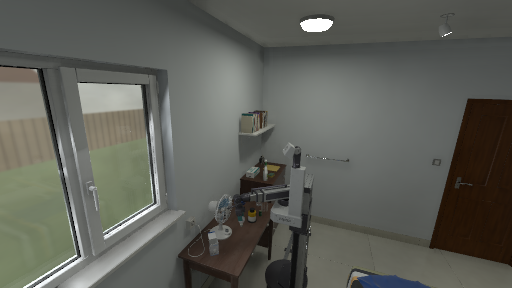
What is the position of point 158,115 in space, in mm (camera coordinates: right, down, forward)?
(-682, -199, 1501)

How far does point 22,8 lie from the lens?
2.532 ft

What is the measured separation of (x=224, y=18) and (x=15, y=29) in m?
1.491

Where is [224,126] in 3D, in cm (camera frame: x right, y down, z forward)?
(-33.7, -18.7, 229.3)

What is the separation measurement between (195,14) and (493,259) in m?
4.473

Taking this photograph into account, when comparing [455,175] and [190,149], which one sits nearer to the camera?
[190,149]

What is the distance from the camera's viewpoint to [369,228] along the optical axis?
3231 mm

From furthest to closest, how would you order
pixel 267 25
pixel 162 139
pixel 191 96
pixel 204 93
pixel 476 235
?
pixel 476 235, pixel 267 25, pixel 204 93, pixel 191 96, pixel 162 139

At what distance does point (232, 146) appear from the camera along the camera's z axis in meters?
2.531

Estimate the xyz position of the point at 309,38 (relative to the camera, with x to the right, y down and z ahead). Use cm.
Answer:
(64.4, -127.0, 258.3)

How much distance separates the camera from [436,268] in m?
2.653

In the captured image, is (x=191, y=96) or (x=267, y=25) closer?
(x=191, y=96)

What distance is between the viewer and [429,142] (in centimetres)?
273.6

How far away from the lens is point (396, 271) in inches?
102.09

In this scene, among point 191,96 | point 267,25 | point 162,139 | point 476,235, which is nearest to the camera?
point 162,139

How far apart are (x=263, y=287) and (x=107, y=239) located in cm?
176.2

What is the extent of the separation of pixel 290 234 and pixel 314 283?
847 millimetres

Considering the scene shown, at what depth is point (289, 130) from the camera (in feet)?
10.942

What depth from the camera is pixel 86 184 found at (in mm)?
1095

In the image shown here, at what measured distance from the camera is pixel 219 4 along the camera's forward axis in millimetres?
1616

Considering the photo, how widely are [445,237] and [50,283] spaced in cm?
406.7

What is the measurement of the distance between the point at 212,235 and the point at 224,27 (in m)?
1.923

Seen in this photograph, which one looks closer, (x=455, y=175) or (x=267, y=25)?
(x=267, y=25)
